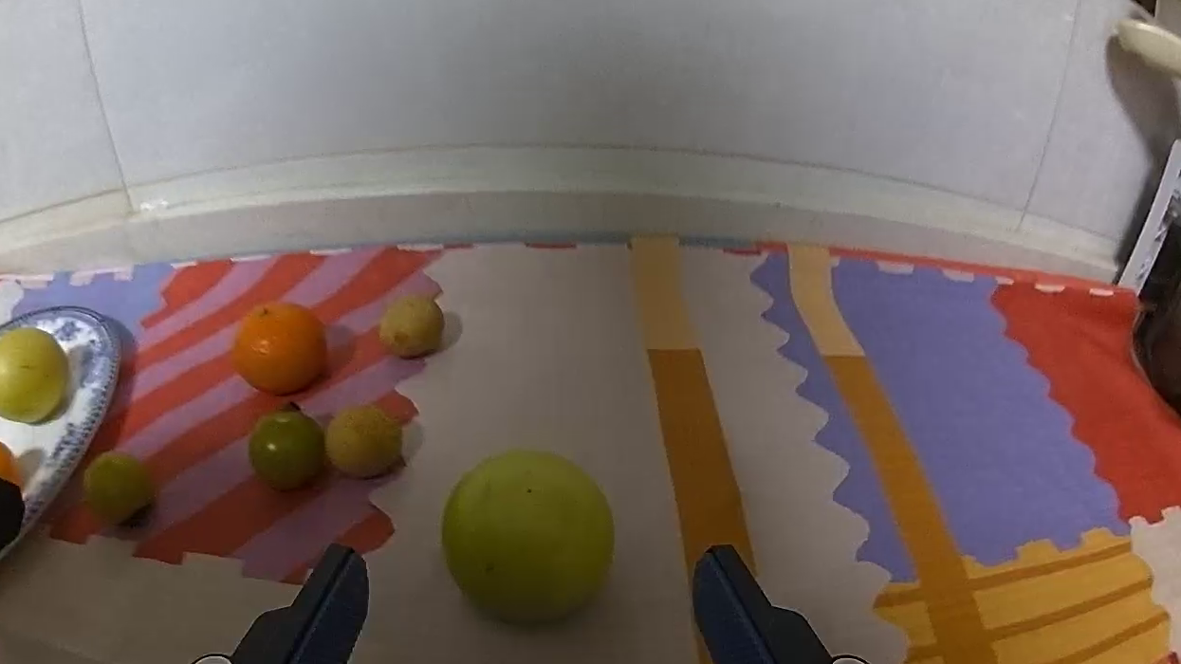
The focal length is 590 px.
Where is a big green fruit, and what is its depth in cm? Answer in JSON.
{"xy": [529, 536], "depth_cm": 14.7}
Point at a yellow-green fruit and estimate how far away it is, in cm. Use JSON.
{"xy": [360, 437], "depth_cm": 19.7}
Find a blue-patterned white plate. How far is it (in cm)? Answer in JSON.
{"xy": [49, 451], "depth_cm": 20.4}
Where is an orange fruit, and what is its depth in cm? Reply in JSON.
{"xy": [282, 339], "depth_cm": 22.5}
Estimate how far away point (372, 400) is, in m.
0.237
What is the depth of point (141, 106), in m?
0.256
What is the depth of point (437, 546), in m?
0.188
